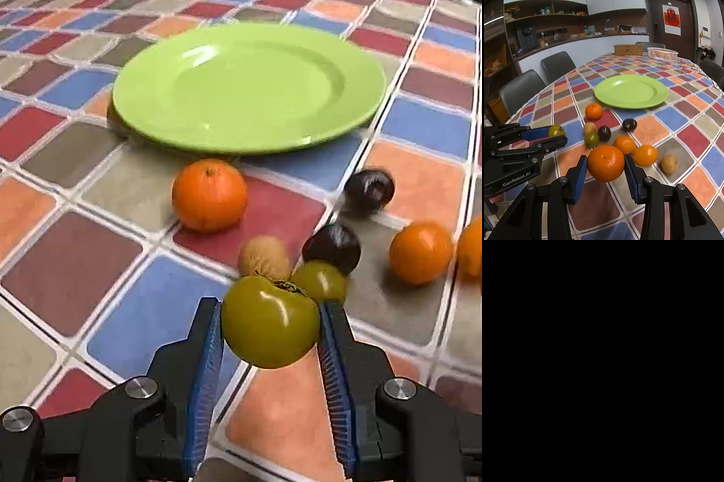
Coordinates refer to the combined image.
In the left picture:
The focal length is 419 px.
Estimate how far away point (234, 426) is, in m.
0.153
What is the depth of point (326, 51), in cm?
36.4
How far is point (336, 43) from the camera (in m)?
0.371
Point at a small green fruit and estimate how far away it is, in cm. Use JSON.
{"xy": [320, 281], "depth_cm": 17.8}
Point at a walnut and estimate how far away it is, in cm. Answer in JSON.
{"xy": [263, 257], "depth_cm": 18.9}
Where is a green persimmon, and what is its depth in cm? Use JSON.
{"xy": [270, 321], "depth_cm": 11.0}
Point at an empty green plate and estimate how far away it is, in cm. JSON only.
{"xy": [246, 86], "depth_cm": 33.6}
